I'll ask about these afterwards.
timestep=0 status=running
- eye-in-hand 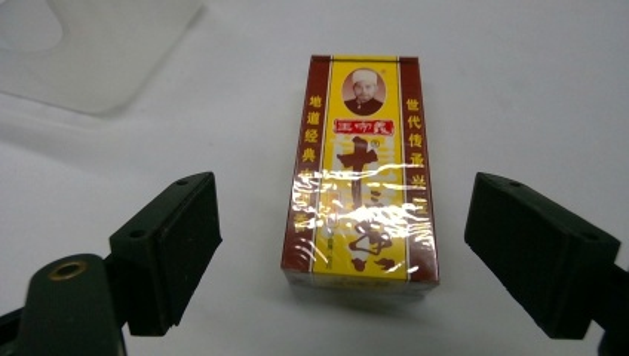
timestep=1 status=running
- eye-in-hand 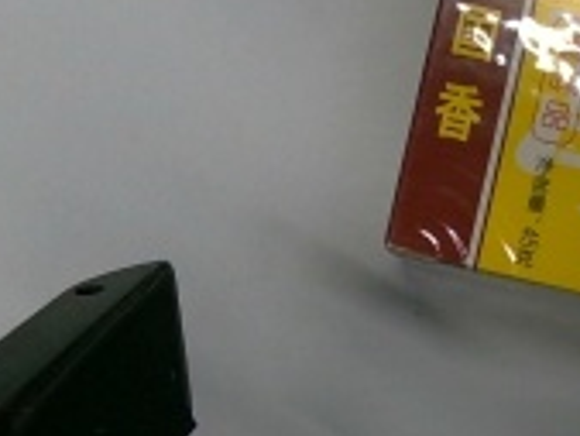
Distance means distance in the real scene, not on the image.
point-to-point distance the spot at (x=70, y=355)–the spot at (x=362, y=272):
59 mm
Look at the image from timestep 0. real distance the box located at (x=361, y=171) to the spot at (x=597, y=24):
217 mm
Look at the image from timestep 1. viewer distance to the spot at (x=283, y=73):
128 mm
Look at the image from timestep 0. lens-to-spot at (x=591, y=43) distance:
211 mm
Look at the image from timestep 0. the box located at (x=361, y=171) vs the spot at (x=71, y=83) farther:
the spot at (x=71, y=83)
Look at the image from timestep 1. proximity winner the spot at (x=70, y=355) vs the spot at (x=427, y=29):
the spot at (x=70, y=355)
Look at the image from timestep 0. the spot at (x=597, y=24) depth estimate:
220 mm
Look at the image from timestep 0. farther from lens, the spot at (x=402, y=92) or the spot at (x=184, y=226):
the spot at (x=402, y=92)
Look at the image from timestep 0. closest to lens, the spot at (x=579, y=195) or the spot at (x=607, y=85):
the spot at (x=579, y=195)
